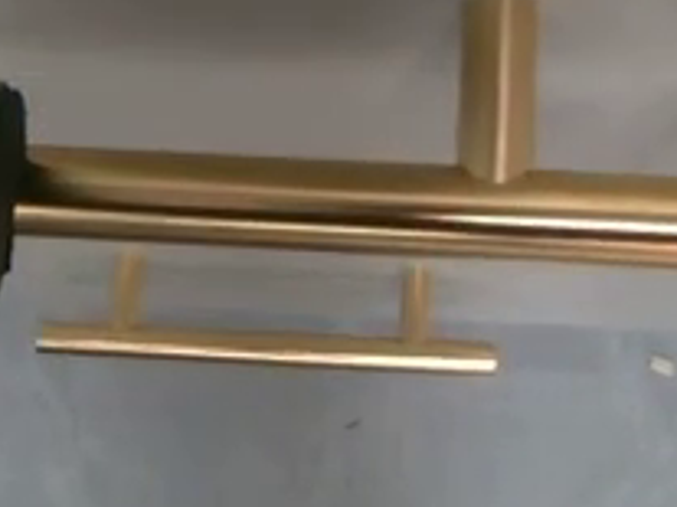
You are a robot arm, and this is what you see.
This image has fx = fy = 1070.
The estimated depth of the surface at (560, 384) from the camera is twenty-one inches.
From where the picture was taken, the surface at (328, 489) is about twenty-one inches away.
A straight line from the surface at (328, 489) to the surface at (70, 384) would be five inches long.
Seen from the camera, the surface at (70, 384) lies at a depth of twenty-one inches.
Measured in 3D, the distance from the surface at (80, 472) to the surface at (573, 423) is nine inches.
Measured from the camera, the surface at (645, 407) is twenty-one inches away.
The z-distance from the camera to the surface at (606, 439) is twenty-one inches.
